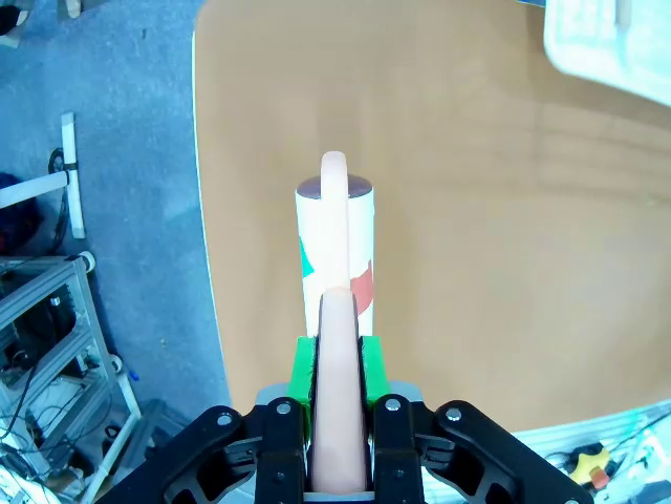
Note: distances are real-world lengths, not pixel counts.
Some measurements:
point-to-point distance pixel (x=471, y=228)–pixel (x=463, y=187) ... 0.048 m
pixel (x=237, y=17) vs pixel (x=36, y=287) nearer ... Pixel (x=237, y=17)
estimated depth of pixel (x=21, y=142) ... 1.119 m
